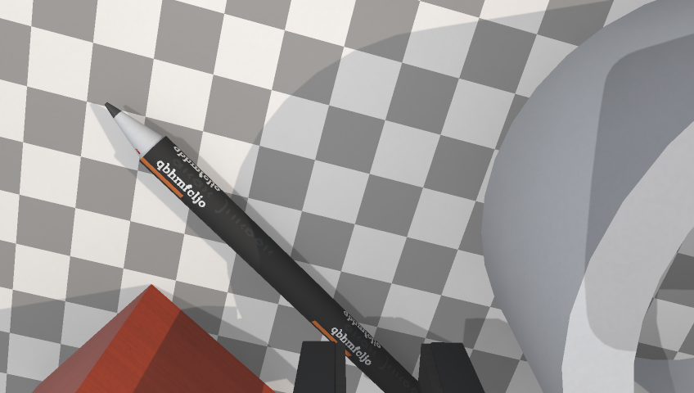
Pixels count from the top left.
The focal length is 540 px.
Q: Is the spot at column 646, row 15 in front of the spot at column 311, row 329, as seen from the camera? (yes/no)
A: Yes.
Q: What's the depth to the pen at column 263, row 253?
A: 11.5 cm.
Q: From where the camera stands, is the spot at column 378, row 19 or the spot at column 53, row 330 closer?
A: The spot at column 378, row 19.
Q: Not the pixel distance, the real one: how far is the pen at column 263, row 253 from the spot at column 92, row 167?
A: 4.1 cm.
